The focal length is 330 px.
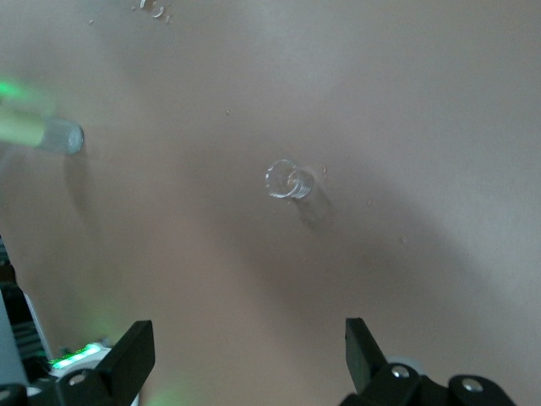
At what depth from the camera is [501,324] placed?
1.211ft

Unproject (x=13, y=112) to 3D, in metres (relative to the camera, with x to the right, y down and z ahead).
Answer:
(-0.513, -0.181, 0.641)

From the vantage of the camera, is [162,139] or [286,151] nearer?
[286,151]

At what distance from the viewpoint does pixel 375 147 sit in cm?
44.4

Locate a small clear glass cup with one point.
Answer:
[287, 181]

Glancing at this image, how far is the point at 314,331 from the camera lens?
1.552ft

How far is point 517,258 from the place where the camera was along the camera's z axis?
365 millimetres

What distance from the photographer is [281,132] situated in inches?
20.20

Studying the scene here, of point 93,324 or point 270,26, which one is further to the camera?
point 93,324

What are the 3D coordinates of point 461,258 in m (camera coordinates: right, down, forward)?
(0.228, 0.065, 0.391)

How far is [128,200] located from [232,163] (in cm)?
26.4

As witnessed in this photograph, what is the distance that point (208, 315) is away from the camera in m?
0.563

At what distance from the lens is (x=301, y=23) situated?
0.506m

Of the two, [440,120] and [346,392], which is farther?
[346,392]

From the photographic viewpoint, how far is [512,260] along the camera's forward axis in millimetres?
367

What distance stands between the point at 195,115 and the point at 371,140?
0.324 meters

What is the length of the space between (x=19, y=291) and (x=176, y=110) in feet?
2.259

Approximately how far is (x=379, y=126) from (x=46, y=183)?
2.681ft
